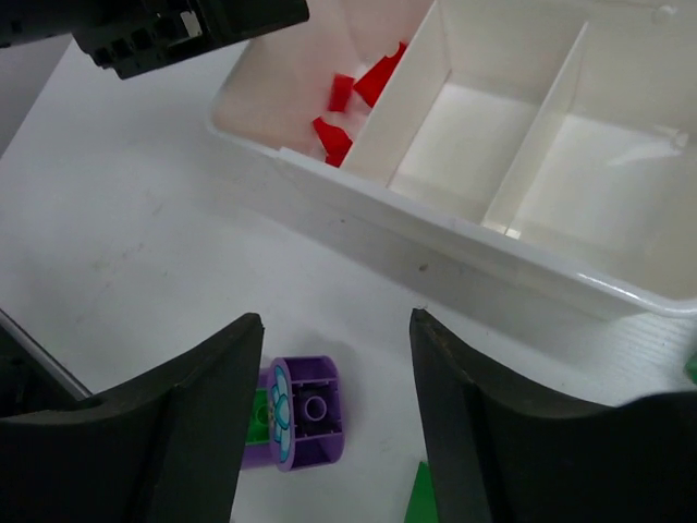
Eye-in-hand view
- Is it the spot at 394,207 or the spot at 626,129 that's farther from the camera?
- The spot at 626,129, I'd say.
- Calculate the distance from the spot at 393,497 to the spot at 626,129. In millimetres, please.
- It comes to 258 millimeters.
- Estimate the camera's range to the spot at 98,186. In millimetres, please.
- Close to 425 millimeters.
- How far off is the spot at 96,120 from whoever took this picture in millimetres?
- Approximately 458 millimeters.
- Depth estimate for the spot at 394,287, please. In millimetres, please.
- Maybe 286 millimeters.
